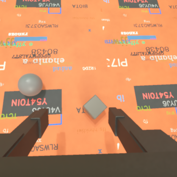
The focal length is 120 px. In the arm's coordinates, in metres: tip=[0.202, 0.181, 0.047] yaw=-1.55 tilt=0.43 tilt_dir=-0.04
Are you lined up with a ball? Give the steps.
Ball: at (30, 84)
Spot straight below the gripper: (78, 117)
Gap right in the image: about -0.076 m
Gap up in the image: about 0.051 m
Image right, in the arm's axes = (cos(yaw), sin(yaw)) = (cos(-1.55), sin(-1.55)) = (0.021, -1.000)
Image up, in the arm's axes = (-sin(yaw), cos(yaw)) = (1.000, 0.021)
Move = gap right * image right + gap up * image up = -0.076 * (0.021, -1.000) + 0.051 * (1.000, 0.021) = (0.049, 0.077) m
Goal = tip + move = (0.202, 0.181) + (0.049, 0.077) = (0.251, 0.258) m
Length of the move = sqrt(0.049^2 + 0.077^2) = 0.091 m
Lined up (within 0.02 m)? 0.091 >= 0.02, so no
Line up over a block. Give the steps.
Block: at (94, 106)
Spot straight below the gripper: (78, 117)
Gap right in the image: about 0.026 m
Gap up in the image: about 0.015 m
Image right, in the arm's axes = (cos(yaw), sin(yaw)) = (cos(-1.55), sin(-1.55)) = (0.021, -1.000)
Image up, in the arm's axes = (-sin(yaw), cos(yaw)) = (1.000, 0.021)
Move = gap right * image right + gap up * image up = 0.026 * (0.021, -1.000) + 0.015 * (1.000, 0.021) = (0.016, -0.026) m
Goal = tip + move = (0.202, 0.181) + (0.016, -0.026) = (0.218, 0.155) m
Length of the move = sqrt(0.016^2 + (-0.026)^2) = 0.031 m
Lined up already (within 0.02 m)? 0.031 >= 0.02, so no
